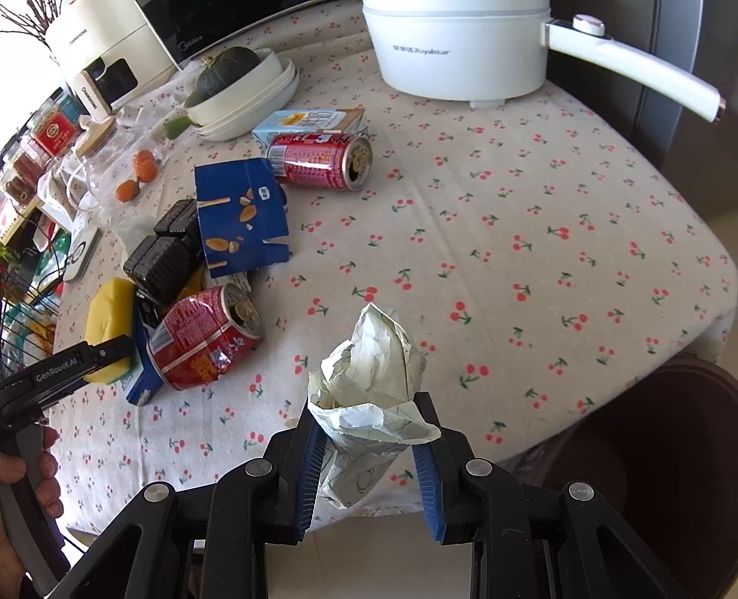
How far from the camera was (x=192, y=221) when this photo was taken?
24.2cm

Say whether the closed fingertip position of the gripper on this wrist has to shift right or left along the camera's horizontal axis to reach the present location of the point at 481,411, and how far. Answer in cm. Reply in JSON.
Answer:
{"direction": "right", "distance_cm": 6.0}

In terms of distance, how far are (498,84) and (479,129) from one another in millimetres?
71

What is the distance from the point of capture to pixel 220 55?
328 millimetres

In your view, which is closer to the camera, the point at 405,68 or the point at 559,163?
the point at 559,163

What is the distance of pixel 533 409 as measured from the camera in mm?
146

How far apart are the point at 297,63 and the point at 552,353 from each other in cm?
55.9

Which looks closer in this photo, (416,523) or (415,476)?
(415,476)

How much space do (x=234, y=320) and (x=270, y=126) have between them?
0.228 metres

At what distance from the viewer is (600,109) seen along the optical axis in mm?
308

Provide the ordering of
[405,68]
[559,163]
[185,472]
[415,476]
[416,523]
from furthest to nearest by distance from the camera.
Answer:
[416,523] → [405,68] → [559,163] → [185,472] → [415,476]

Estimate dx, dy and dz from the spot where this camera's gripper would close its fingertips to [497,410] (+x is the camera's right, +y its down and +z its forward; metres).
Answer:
(0.069, 0.019, 0.021)

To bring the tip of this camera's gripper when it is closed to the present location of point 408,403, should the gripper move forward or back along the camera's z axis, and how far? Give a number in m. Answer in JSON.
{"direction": "back", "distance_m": 0.036}

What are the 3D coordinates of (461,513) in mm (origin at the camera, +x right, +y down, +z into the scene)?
(23, 50, 62)

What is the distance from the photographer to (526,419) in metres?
0.145

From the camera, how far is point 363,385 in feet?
0.320

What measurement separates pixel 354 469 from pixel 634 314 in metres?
0.189

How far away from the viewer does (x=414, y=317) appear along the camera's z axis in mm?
186

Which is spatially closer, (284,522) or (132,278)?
(284,522)

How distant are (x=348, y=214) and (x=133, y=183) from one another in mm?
425

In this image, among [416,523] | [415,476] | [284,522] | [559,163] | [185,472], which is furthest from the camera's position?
[416,523]

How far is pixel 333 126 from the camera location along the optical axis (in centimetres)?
25.4

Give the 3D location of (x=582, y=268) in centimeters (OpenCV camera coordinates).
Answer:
(14.4, -2.5, 17.2)

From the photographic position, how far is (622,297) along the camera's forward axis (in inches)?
6.08

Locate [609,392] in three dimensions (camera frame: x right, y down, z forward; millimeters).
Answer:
(141, 50, 137)

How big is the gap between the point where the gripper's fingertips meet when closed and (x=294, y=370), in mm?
75

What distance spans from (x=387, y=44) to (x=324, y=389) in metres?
0.368
